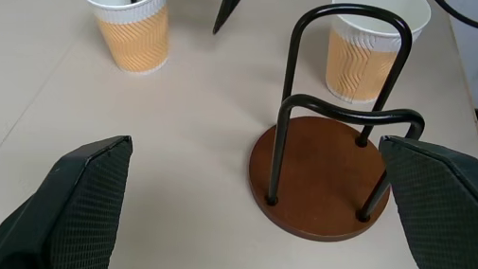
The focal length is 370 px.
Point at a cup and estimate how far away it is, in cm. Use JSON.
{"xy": [133, 28], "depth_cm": 31.6}
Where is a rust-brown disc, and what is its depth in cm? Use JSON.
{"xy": [329, 176], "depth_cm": 28.0}
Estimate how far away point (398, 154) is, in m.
0.095
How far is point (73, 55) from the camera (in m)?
0.388
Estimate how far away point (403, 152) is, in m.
0.093
